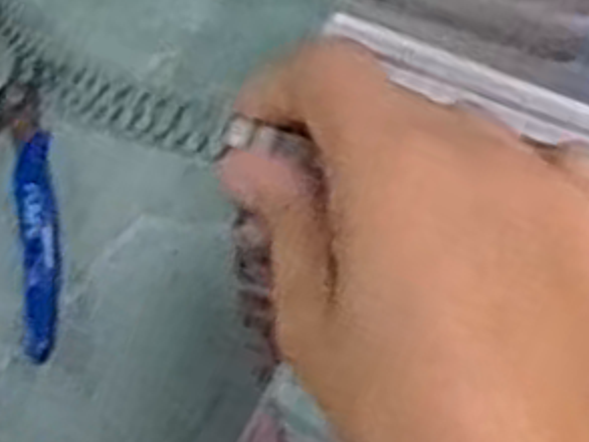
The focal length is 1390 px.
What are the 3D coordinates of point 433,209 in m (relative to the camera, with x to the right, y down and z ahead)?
(0.028, -0.002, 0.276)

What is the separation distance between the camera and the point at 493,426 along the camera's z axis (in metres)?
0.270

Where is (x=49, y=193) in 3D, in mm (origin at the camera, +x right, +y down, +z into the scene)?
(-93, -10, 538)

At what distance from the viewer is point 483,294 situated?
27.3 cm

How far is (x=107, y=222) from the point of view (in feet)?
1.754

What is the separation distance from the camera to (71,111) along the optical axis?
0.552 metres

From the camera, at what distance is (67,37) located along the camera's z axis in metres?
0.567

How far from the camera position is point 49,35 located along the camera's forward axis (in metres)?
0.569

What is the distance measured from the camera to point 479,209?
10.84 inches

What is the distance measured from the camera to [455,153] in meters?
0.282

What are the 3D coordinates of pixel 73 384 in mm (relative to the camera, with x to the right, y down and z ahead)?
(-81, 60, 511)

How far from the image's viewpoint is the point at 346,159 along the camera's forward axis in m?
0.287
